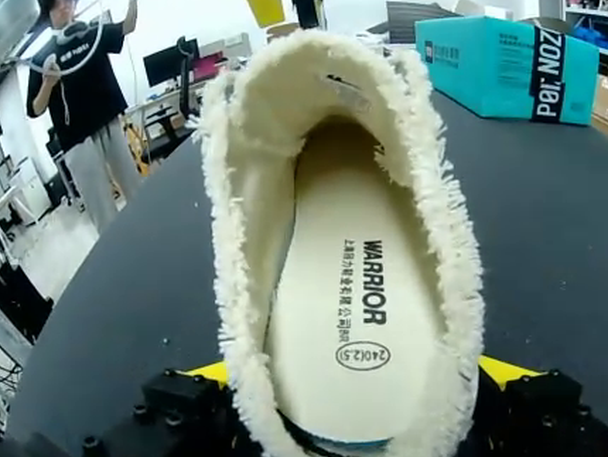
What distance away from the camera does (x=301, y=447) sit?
0.06m

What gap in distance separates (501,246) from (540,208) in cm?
6.4

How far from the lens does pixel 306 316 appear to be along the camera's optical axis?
0.319 ft

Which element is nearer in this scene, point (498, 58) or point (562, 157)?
point (562, 157)

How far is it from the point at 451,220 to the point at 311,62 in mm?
66

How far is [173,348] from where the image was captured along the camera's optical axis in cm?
13.5

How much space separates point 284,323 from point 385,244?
53mm

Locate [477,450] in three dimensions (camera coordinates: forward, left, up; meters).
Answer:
(0.064, -0.052, -0.072)

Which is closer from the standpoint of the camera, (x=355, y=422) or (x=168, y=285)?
(x=355, y=422)

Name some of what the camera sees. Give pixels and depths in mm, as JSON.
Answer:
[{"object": "insole", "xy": [354, 309], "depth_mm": 97}]

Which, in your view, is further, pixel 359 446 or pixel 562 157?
pixel 562 157

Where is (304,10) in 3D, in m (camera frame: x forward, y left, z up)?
(0.243, 0.011, 0.220)

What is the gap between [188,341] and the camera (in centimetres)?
13.8

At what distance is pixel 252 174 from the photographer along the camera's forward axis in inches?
4.13

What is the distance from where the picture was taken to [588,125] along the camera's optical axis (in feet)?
1.00

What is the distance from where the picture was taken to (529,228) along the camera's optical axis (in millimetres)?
152

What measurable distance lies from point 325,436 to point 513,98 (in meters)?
0.43

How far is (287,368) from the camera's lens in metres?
0.08
